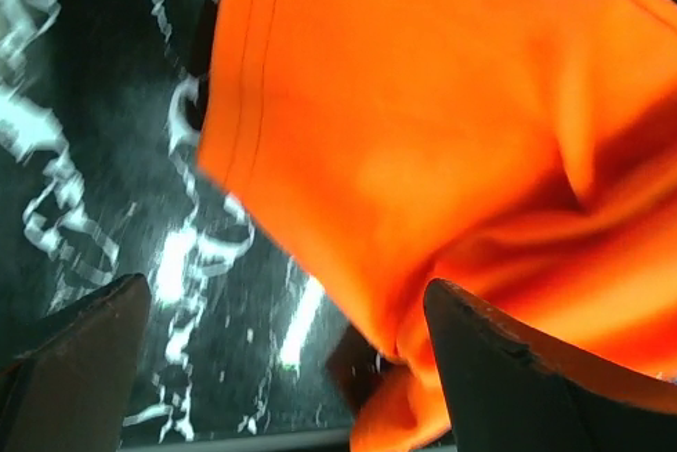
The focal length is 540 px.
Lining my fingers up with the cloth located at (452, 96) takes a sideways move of 52 mm right.
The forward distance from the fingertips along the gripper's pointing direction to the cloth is 60 mm.
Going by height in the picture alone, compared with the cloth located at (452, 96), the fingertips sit lower.
